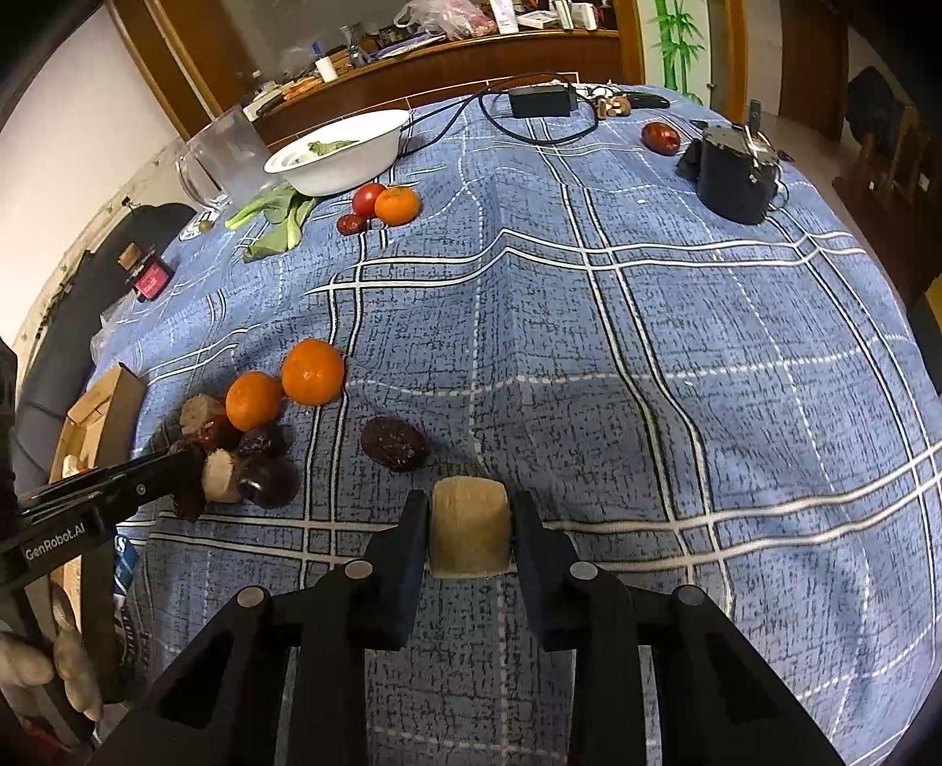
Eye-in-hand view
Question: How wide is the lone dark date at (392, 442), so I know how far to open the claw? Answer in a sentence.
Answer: The lone dark date at (392, 442) is roughly 0.8 inches across.

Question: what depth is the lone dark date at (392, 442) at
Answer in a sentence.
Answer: The camera is separated from the lone dark date at (392, 442) by 5.6 inches.

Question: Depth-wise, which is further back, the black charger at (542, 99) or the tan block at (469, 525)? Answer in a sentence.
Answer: Measured from the camera, the farther of the black charger at (542, 99) and the tan block at (469, 525) is the black charger.

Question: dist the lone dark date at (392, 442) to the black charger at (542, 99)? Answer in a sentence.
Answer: The direct distance between the lone dark date at (392, 442) and the black charger at (542, 99) works out to 15.8 inches.

